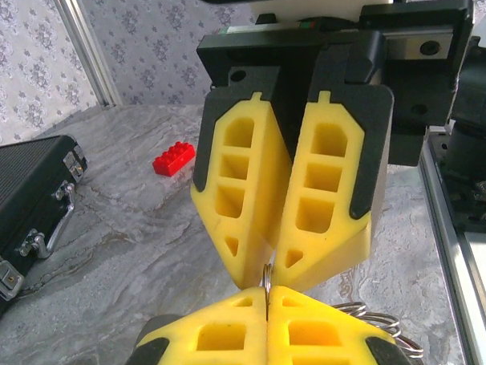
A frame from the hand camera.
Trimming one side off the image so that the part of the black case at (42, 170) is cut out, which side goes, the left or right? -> left
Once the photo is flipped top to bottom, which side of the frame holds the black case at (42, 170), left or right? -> left
